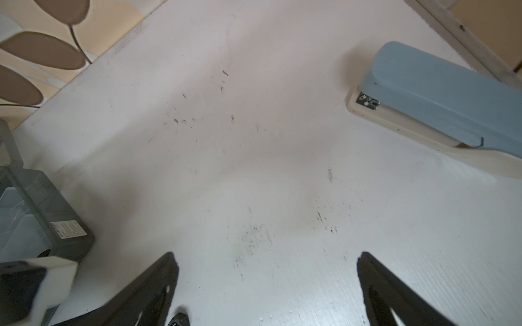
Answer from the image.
The forward distance from the fingertips along the tool axis to the blue stapler located at <421, 95> is 8 centimeters.
Laterally, the blue stapler located at <421, 95> lies away from the gripper tips by 11 centimeters to the right.
Going by the hand-eye camera, the hand must shift toward the blue stapler located at <421, 95> up.
